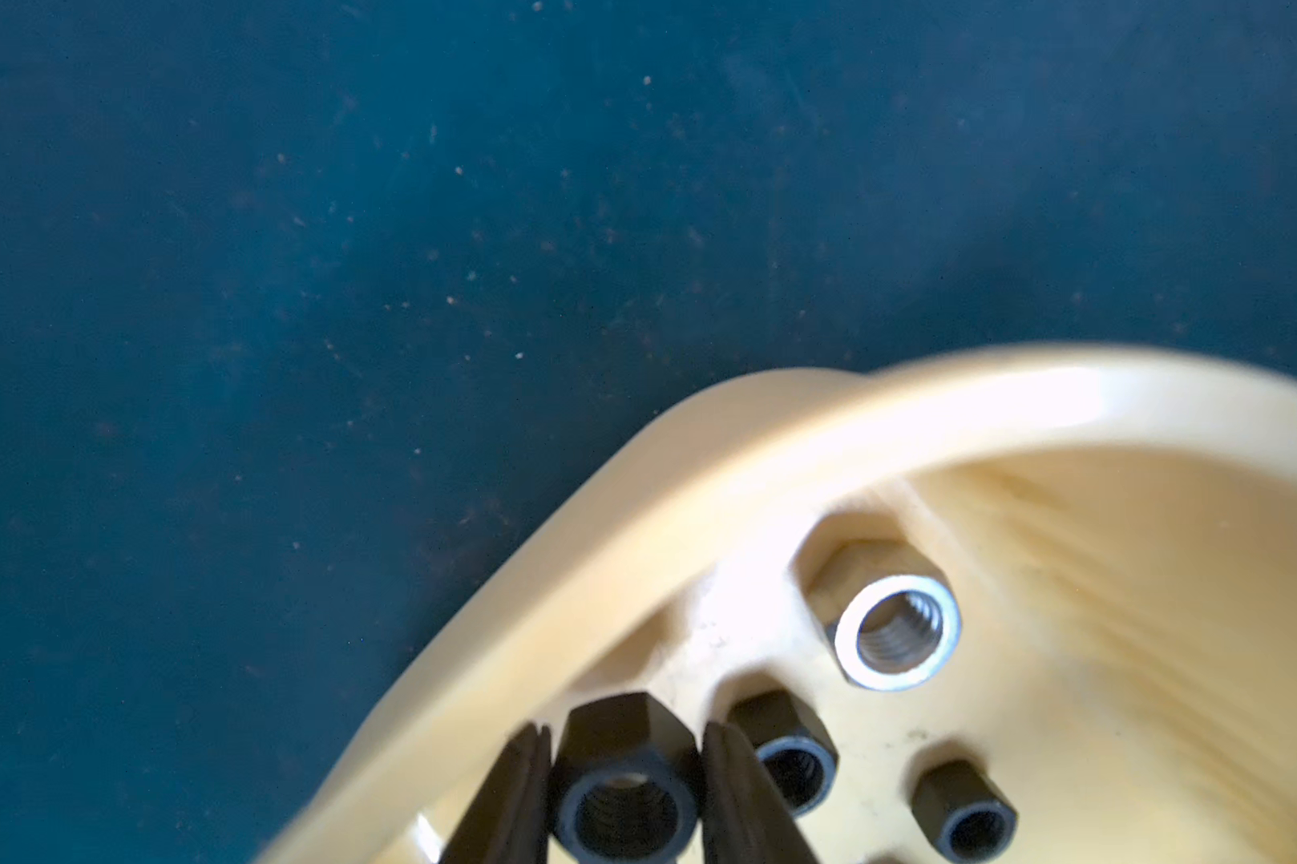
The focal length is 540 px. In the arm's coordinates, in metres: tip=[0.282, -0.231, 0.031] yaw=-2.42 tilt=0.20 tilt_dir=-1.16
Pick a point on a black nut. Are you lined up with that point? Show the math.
Black nut: at (778, 721)
Spot straight below the gripper: (629, 755)
Offset right in the picture ~ 0.029 m
Offset up in the picture ~ -0.002 m
Picture right, in the arm's axes = (cos(yaw), sin(yaw)) = (cos(-2.42), sin(-2.42)) = (-0.751, -0.661)
Picture up, in the arm's axes = (-sin(yaw), cos(yaw)) = (0.661, -0.751)
Move = offset right * picture right + offset up * picture up = 0.029 * (-0.751, -0.661) + (-0.002) * (0.661, -0.751) = (-0.023, -0.018) m
New position = tip + move = (0.282, -0.231) + (-0.023, -0.018) = (0.259, -0.249) m
Distance to move = sqrt((-0.023)**2 + (-0.018)**2) = 0.029 m
Lined up (within 0.02 m)? 0.029 >= 0.02, so no
